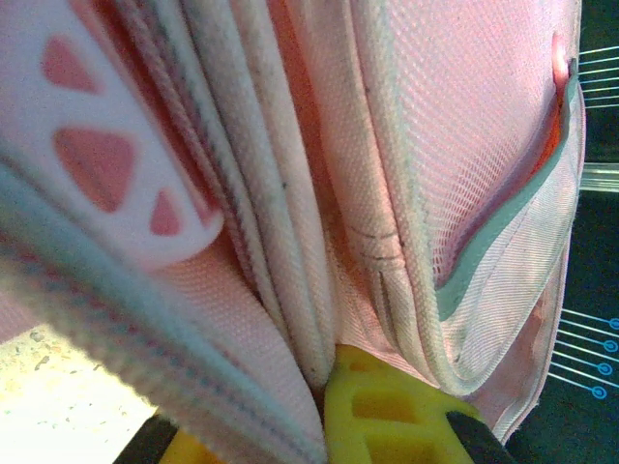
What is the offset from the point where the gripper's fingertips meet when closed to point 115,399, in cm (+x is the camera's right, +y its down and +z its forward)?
(-7.4, 2.8, 4.6)

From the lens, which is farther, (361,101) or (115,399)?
(115,399)

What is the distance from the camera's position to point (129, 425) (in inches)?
5.67

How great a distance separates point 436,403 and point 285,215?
4.1cm

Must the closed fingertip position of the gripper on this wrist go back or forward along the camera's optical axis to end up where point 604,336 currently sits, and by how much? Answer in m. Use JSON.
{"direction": "forward", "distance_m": 0.495}

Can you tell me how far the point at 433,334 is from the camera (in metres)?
0.083

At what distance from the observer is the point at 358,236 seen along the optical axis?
0.238 ft

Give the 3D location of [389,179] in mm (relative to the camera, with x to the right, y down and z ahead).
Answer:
(14, -9, 68)

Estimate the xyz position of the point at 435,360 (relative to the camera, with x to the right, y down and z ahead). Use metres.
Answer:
(0.029, 0.029, 0.085)

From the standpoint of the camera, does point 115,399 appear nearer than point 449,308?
No

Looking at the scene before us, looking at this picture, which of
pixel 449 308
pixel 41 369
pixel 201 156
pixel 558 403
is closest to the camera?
pixel 201 156

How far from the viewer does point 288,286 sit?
0.066 meters

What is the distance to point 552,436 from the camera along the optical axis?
0.574m

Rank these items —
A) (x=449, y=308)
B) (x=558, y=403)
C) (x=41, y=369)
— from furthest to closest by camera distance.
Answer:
(x=558, y=403)
(x=41, y=369)
(x=449, y=308)

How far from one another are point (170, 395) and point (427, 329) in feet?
0.181

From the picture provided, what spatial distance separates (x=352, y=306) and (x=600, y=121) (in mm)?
696

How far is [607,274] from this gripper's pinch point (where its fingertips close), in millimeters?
722

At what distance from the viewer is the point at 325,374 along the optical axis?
0.238ft

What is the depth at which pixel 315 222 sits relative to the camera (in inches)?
2.60

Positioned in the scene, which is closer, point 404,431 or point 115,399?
point 404,431

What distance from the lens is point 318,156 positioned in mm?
69

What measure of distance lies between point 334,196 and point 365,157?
1.0cm

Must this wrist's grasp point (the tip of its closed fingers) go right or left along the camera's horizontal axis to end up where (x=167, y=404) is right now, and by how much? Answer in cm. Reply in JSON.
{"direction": "left", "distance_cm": 1.9}

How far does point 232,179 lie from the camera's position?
0.191ft

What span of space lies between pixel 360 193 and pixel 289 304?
0.92 inches

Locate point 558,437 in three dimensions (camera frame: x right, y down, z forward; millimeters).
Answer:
(381, 315, 570)

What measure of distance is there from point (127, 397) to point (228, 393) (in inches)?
4.55
